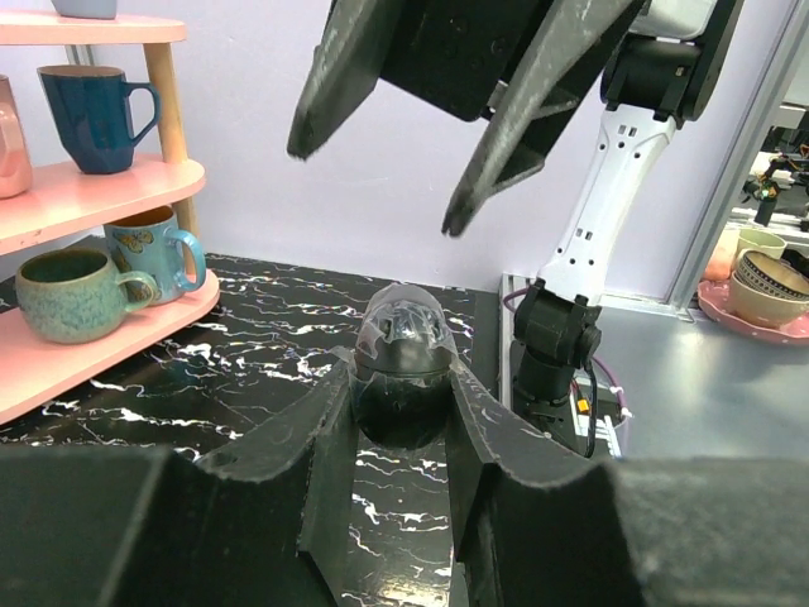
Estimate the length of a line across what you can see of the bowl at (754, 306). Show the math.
Real size ≈ 5.2 cm
Opposite edges: (756, 325), (769, 295)
Apparent size = √((769 − 756)² + (325 − 295)²) = 33 px
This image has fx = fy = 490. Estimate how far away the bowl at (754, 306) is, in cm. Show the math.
Distance = focal length × real size ÷ apparent size = 490 × 5.2 ÷ 33 = 77.2 cm
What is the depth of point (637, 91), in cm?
45.7
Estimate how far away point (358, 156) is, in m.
0.796
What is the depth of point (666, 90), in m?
0.443
